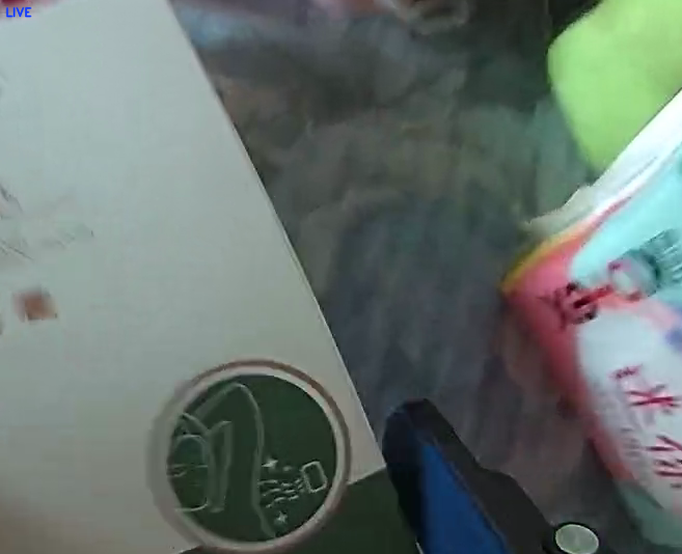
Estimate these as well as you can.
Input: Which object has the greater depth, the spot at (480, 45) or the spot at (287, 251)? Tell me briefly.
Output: The spot at (480, 45) is deeper.
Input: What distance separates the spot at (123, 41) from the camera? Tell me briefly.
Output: The camera is 10.3cm from the spot at (123, 41).
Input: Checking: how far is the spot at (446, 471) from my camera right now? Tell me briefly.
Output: 9.1cm from the camera.
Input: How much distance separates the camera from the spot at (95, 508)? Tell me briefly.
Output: Around 8.2cm.
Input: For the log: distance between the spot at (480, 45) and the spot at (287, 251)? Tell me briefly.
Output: Roughly 10.5cm.
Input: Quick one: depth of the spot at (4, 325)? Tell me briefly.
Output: 8.6cm from the camera.
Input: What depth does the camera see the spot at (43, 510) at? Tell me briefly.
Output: Somewhere near 8.1cm.
